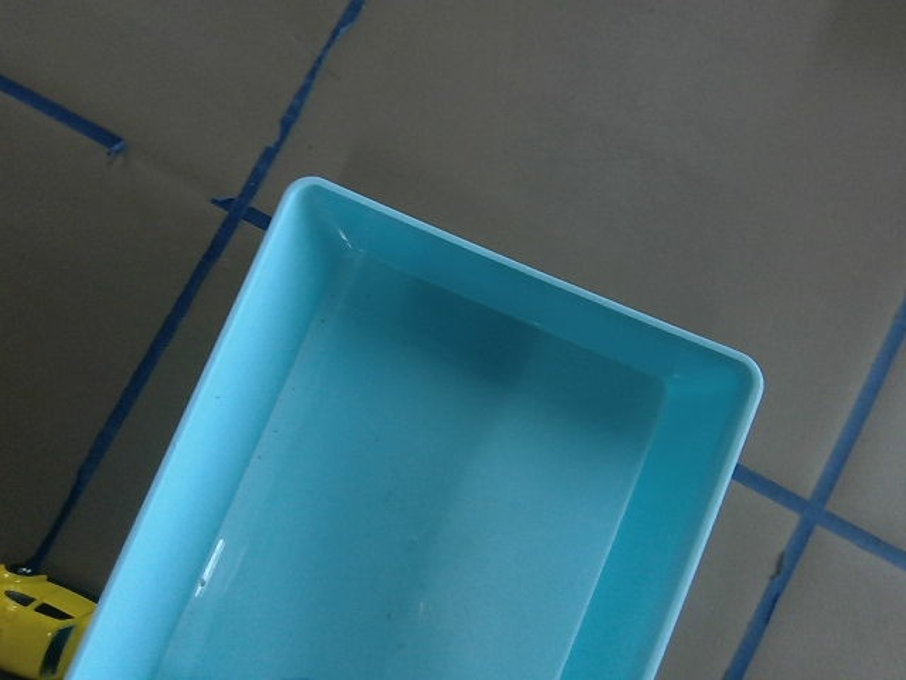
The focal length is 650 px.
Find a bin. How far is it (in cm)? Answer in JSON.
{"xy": [538, 310], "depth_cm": 38.0}
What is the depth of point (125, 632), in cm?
33.2
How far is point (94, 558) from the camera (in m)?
0.407
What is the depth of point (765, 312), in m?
0.415
